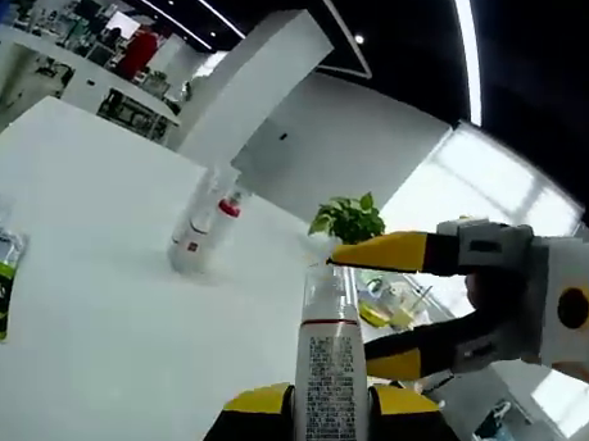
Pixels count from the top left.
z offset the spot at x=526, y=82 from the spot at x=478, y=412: 0.58 m.
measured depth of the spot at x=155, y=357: 0.24 m.
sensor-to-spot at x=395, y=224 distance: 2.59 m.
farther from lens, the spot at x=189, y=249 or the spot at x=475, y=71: The spot at x=475, y=71.
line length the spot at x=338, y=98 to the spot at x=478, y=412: 3.67 m.
